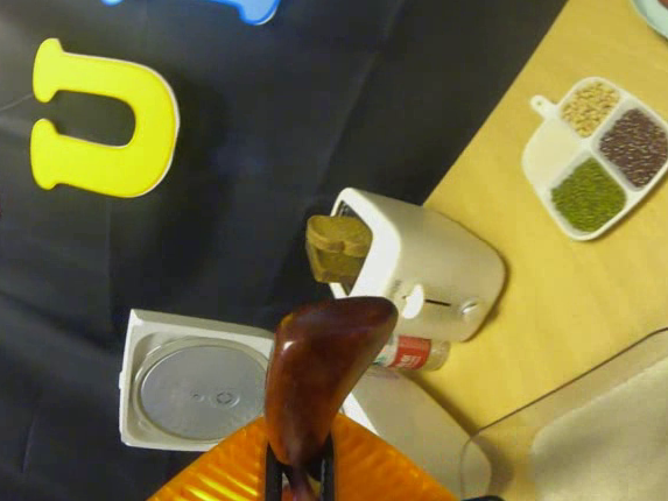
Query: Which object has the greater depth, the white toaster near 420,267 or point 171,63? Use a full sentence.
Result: Seen from the camera, of the white toaster near 420,267 and point 171,63 the further one is point 171,63.
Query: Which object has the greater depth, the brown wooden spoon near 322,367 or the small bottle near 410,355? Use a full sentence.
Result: Seen from the camera, of the brown wooden spoon near 322,367 and the small bottle near 410,355 the further one is the small bottle.
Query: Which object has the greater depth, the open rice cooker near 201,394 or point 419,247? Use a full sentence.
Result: Seen from the camera, of the open rice cooker near 201,394 and point 419,247 the further one is the open rice cooker near 201,394.
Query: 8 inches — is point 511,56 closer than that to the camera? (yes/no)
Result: No
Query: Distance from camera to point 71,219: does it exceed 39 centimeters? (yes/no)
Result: Yes
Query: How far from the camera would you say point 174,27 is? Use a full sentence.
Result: The estimated depth of point 174,27 from the camera is 43.1 centimeters.
